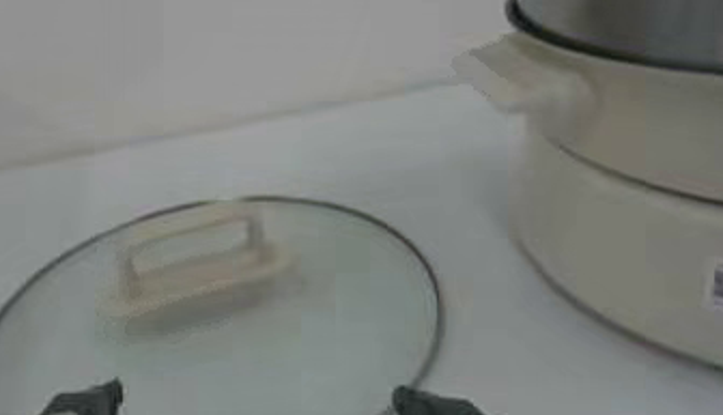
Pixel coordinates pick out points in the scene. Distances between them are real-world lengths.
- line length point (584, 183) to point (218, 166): 0.331m.
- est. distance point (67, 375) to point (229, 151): 0.292m.
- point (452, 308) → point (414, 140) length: 0.225m.
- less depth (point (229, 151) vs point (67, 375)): Point (67, 375).
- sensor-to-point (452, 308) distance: 0.420m.
